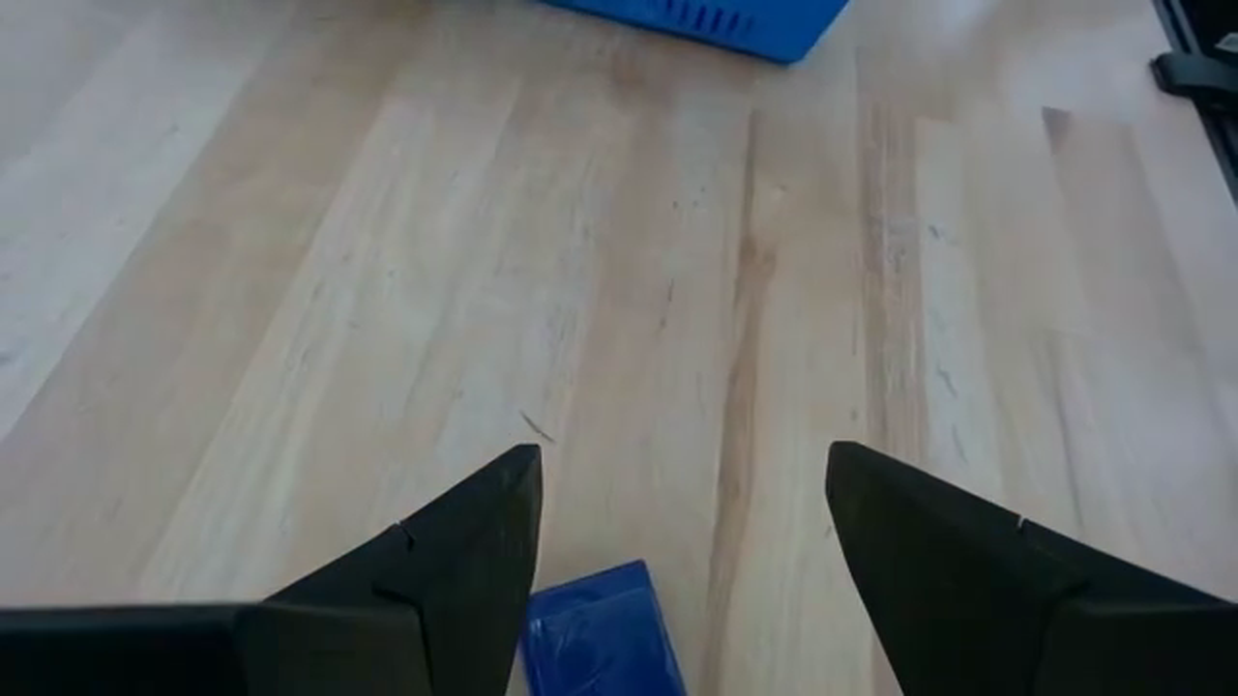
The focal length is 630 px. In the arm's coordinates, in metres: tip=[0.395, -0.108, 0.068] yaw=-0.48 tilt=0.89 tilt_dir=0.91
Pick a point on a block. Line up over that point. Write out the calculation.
Block: pixel (604, 629)
Going straight down, the gripper lands at: (608, 552)
Error right in the picture ≈ -0.004 m
Error up in the picture ≈ -0.020 m
Picture right, in the arm's axes = (cos(yaw), sin(yaw)) = (cos(-0.48), sin(-0.48)) = (0.887, -0.462)
Picture up, in the arm's axes = (-sin(yaw), cos(yaw)) = (0.462, 0.887)
Move = error right × picture right + error up × picture up = -0.004 × (0.887, -0.462) + (-0.020) × (0.462, 0.887) = (-0.013, -0.016) m
New position = tip + move = (0.395, -0.108) + (-0.013, -0.016) = (0.382, -0.124) m
Length of the move = √((-0.013)² + (-0.016)²) = 0.021 m
Lined up to begin with (within 0.02 m)? 0.021 ≥ 0.02, so no
